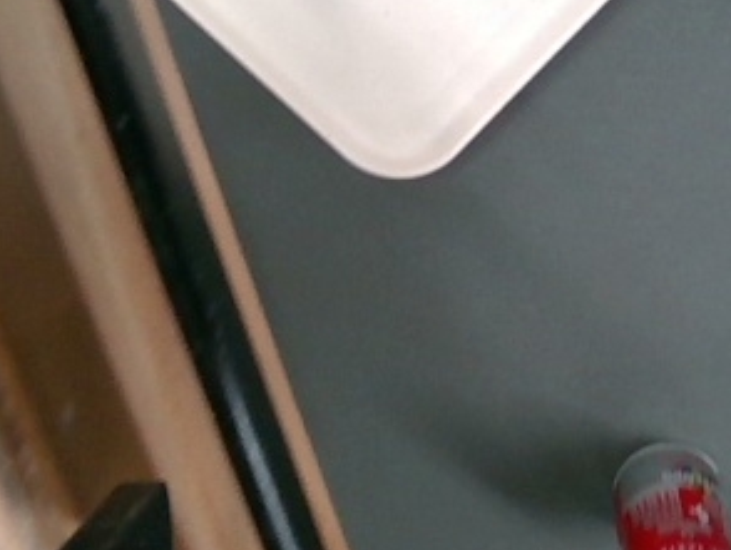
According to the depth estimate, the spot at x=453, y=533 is 49.3 centimeters from the camera.
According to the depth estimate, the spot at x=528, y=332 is 44.4 centimeters from the camera.
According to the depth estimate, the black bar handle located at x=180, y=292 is 16.5 centimeters from the camera.
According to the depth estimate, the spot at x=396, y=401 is 47.0 centimeters from the camera.
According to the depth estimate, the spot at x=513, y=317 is 44.3 centimeters from the camera.
